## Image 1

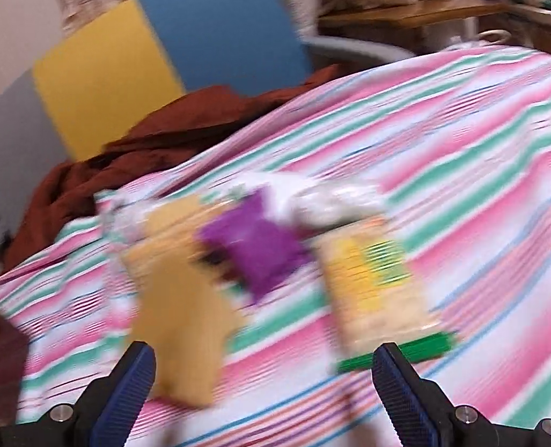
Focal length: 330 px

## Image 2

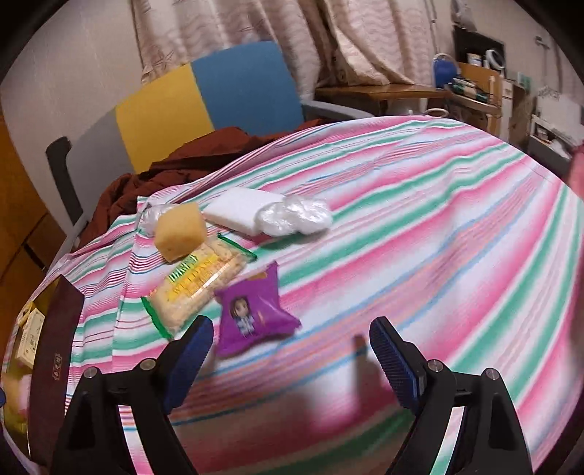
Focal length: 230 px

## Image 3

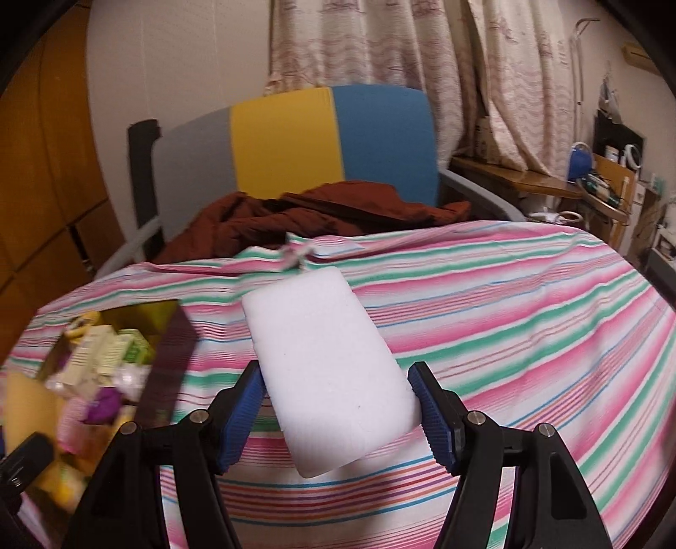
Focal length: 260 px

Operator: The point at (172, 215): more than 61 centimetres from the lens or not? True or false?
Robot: True
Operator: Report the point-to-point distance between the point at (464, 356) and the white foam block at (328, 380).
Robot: About 18.0 centimetres
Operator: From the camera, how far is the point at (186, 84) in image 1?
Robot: About 84.7 centimetres
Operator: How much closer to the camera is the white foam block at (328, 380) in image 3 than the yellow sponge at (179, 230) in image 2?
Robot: 11.5 centimetres
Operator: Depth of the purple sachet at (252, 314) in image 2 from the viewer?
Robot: About 13.7 centimetres
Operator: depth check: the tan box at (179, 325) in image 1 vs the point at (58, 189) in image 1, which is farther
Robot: The point at (58, 189) in image 1
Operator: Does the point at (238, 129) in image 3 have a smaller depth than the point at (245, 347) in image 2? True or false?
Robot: False
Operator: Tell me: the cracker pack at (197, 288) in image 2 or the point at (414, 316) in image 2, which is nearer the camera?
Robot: The point at (414, 316) in image 2
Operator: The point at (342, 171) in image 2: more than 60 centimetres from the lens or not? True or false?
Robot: False
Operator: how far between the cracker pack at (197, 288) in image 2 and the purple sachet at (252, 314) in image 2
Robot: About 6.8 centimetres
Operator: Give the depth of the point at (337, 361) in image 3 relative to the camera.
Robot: About 10.9 centimetres
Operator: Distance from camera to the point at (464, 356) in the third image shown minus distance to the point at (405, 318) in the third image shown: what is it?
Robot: About -5.0 centimetres
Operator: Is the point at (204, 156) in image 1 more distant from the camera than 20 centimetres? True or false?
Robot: True
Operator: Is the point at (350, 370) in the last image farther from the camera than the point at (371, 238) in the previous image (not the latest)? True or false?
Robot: False
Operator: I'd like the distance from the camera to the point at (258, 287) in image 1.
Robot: About 21.3 centimetres
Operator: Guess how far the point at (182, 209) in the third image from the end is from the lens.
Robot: About 27.7 centimetres
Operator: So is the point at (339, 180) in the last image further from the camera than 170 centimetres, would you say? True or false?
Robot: False
